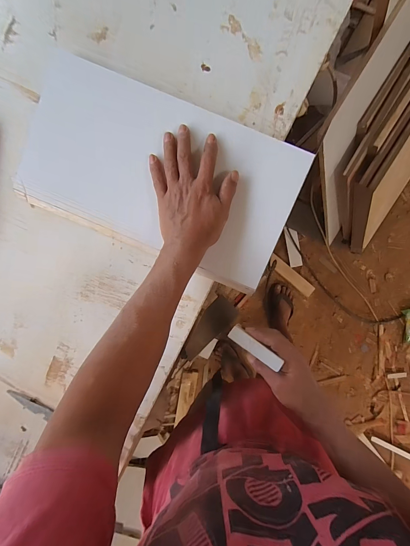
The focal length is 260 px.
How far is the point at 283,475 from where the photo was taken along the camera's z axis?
25.4 cm

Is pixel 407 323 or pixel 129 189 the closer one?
pixel 129 189

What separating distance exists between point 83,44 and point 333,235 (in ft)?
3.321

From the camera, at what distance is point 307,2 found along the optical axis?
35.4 cm

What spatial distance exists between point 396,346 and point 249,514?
48.73 inches

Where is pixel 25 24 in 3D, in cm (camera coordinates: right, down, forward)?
(-25.0, -34.6, 39.6)

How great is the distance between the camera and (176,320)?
40.1cm

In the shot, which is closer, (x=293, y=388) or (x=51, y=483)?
(x=51, y=483)

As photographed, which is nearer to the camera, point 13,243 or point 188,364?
point 13,243

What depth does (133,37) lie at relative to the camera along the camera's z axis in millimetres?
380

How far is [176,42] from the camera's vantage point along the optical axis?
37.9 centimetres

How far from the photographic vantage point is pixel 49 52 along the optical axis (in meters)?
0.390

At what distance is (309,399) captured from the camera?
0.339 meters

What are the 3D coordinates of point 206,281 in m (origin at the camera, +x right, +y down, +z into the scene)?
(0.003, 0.013, 0.393)

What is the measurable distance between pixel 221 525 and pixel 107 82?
51.3 centimetres

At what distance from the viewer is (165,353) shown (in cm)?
40.6

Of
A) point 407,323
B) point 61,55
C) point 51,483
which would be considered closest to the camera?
point 51,483

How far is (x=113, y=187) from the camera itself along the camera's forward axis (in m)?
0.389

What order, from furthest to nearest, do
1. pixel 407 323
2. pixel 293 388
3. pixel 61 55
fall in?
pixel 407 323 > pixel 61 55 > pixel 293 388

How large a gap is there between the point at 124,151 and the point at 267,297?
0.888m

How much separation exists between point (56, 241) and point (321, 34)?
46.7 cm

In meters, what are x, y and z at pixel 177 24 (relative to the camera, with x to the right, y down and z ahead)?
(-0.037, -0.338, 0.377)

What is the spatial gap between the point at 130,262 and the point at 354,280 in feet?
3.435
